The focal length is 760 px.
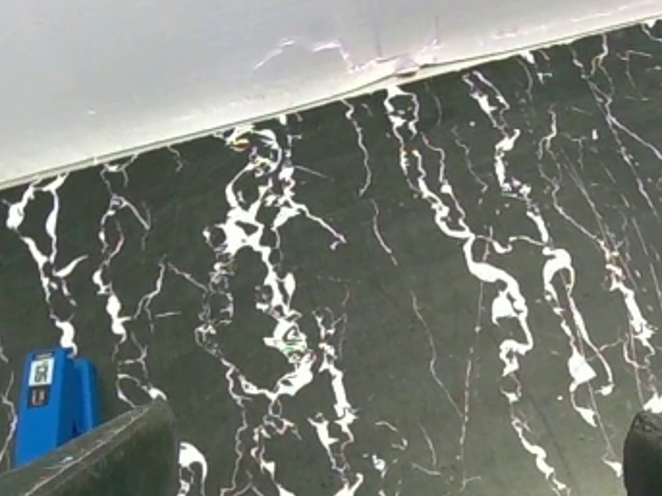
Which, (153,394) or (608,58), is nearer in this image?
(153,394)

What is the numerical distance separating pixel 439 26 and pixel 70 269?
309mm

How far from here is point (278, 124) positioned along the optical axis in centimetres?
57.1

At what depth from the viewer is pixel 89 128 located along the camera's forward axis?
0.564 meters

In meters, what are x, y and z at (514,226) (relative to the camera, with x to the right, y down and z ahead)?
(0.122, -0.014, 0.498)

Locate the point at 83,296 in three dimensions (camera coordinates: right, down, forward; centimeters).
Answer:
(-16.1, 3.3, 51.4)

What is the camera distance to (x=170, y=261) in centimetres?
52.0

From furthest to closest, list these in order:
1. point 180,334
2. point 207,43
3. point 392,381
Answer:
point 207,43, point 180,334, point 392,381

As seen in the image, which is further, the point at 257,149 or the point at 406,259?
the point at 257,149

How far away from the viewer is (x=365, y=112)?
56.6 cm

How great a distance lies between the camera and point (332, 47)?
556 millimetres

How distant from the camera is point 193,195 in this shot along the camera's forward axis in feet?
1.789

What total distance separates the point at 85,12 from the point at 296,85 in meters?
0.150

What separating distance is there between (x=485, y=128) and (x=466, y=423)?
22.1cm

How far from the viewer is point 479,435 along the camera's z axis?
0.427 m

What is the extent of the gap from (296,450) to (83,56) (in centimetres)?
28.8

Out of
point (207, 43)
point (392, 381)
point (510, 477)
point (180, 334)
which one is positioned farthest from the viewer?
point (207, 43)

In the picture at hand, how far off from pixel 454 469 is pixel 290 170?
0.241 metres

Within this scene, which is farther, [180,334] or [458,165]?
[458,165]

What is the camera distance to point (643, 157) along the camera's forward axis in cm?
51.4

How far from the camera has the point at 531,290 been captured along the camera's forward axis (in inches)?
18.56

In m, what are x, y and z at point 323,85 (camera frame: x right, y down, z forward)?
(-0.004, -0.118, 0.576)

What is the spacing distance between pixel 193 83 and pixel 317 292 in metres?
0.177
